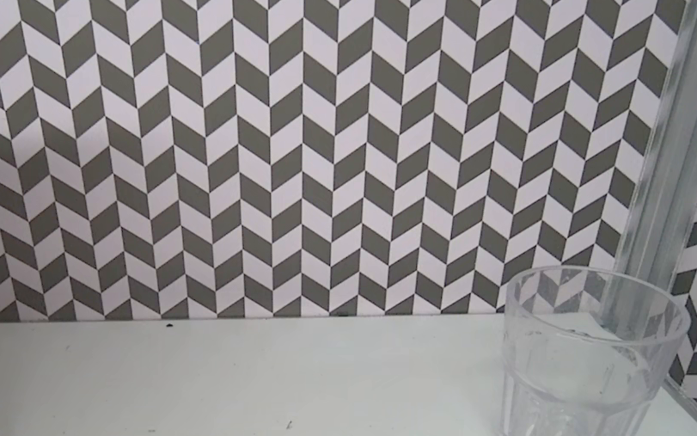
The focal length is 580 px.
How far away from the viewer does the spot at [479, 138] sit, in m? 0.482 m
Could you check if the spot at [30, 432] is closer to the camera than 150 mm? No
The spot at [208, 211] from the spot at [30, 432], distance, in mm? 209 mm
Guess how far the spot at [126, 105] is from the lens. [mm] 425 mm
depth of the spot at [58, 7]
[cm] 40.0 cm
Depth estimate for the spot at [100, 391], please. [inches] 14.1 in
